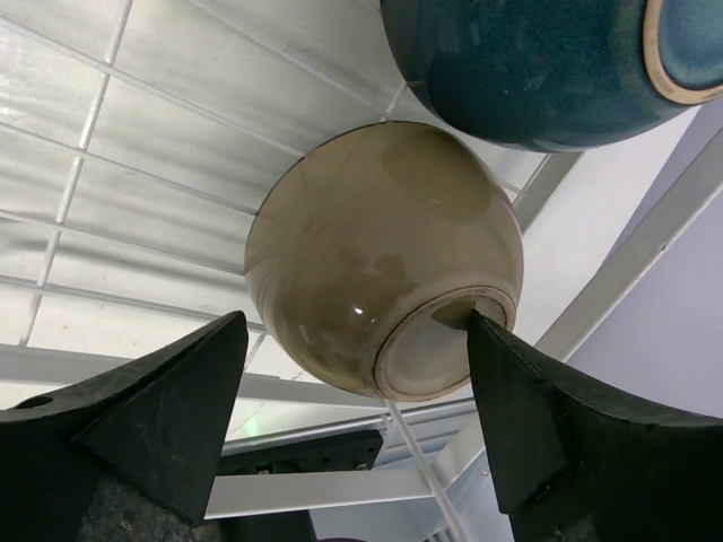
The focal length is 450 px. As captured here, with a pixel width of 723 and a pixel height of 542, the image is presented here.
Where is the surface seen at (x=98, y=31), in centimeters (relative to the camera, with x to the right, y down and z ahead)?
(-9.1, -8.0, 14.8)

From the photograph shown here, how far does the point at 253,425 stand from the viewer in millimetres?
301

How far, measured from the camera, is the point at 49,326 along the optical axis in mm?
202

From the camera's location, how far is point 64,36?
0.15 meters

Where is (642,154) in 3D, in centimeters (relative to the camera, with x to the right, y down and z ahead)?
(18.3, -7.7, 29.6)

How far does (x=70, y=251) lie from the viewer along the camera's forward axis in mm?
186

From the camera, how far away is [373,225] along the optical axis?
13.3 centimetres

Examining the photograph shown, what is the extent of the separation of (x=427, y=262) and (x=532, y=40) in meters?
0.06

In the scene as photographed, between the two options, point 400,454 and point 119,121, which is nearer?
point 119,121

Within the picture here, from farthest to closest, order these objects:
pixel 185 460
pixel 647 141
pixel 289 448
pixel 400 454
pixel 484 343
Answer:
1. pixel 400 454
2. pixel 289 448
3. pixel 647 141
4. pixel 484 343
5. pixel 185 460

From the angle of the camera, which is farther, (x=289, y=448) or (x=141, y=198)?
(x=289, y=448)

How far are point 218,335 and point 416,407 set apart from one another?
11.04 inches

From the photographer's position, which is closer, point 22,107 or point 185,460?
point 185,460

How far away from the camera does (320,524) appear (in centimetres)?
42.8

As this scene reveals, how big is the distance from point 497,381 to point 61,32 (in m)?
0.17

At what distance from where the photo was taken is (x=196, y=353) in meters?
0.11

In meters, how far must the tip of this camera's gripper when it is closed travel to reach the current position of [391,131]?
0.07

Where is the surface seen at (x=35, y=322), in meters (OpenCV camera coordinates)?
(-0.152, 0.024, 0.199)

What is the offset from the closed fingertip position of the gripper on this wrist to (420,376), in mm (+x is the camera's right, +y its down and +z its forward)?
(23, 18, 3)

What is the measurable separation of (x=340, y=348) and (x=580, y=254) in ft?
0.86

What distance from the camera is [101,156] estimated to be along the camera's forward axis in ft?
0.56

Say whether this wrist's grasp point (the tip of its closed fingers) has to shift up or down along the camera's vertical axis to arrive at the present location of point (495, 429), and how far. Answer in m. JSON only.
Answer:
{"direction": "down", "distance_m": 0.023}

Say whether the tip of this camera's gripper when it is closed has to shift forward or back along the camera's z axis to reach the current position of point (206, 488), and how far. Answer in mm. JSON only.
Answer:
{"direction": "back", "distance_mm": 35}

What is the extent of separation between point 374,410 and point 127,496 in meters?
0.28

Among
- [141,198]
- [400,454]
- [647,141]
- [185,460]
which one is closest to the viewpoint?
[185,460]

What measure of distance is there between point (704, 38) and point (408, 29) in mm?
73

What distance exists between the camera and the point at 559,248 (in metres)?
0.32
